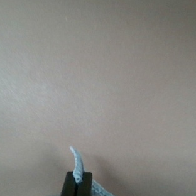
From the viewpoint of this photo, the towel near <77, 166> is 16.3 cm away.
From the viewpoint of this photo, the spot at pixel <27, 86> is 21.0 cm away.
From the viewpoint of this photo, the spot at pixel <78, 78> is 20.9 cm away.
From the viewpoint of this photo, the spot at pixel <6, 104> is 20.8 cm away.
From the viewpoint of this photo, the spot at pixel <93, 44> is 21.3 cm away.
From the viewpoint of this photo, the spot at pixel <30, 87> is 21.0 cm away.
